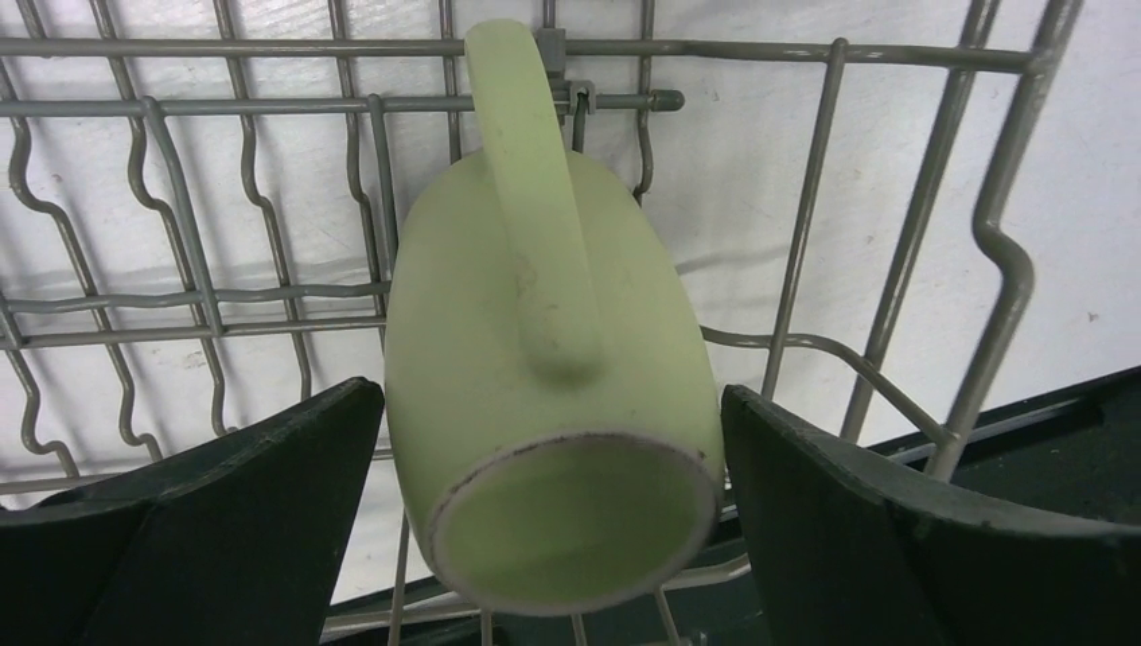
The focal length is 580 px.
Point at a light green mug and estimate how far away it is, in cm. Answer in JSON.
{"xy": [556, 427], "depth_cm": 9.6}
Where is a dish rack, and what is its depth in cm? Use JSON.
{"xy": [37, 43], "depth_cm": 14.8}
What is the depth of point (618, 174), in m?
0.190
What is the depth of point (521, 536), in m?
0.114
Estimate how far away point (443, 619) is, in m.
0.285
